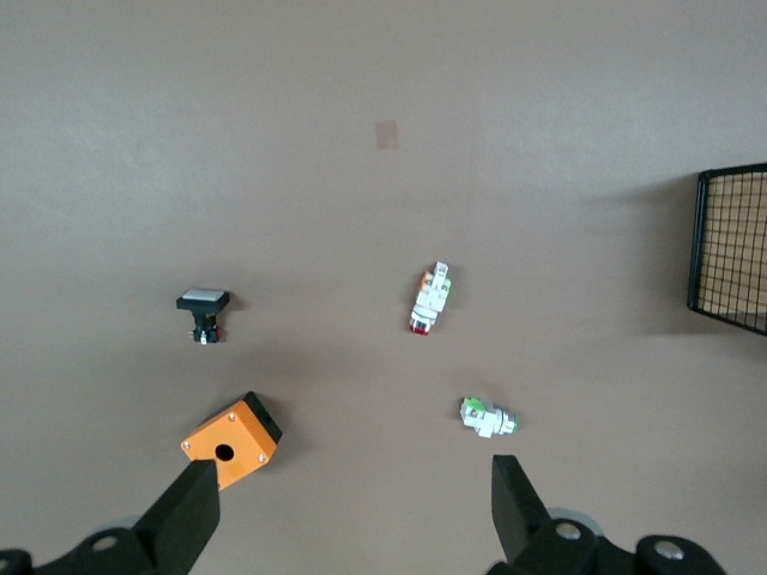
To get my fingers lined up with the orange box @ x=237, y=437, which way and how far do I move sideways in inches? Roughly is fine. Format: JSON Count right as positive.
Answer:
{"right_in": -6}
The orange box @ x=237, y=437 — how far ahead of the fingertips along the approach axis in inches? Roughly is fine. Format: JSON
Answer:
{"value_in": 13}
